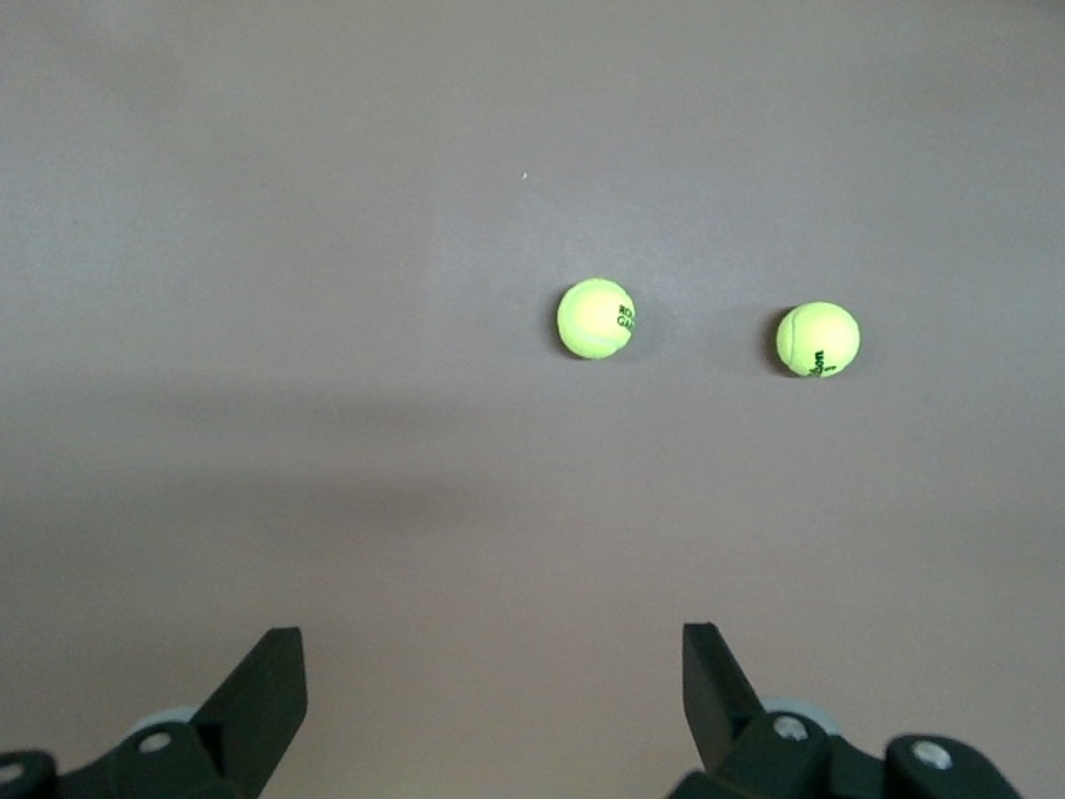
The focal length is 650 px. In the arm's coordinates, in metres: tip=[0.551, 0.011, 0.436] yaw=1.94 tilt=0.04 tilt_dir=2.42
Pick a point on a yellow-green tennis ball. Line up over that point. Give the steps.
Yellow-green tennis ball: at (596, 312)
Going straight down, the gripper lands at: (505, 419)
Offset right in the picture ≈ 0.077 m
Offset up in the picture ≈ 0.097 m
Picture right, in the arm's axes = (cos(yaw), sin(yaw)) = (cos(1.94), sin(1.94)) = (-0.361, 0.933)
Picture up, in the arm's axes = (-sin(yaw), cos(yaw)) = (-0.933, -0.361)
Move = offset right · picture right + offset up · picture up = 0.077 · (-0.361, 0.933) + 0.097 · (-0.933, -0.361) = (-0.118, 0.037) m
Goal = tip + move = (0.551, 0.011) + (-0.118, 0.037) = (0.433, 0.048) m
Distance to move = √((-0.118)² + 0.037²) = 0.124 m
Lined up before moving (within 0.02 m)? 0.124 ≥ 0.02, so no
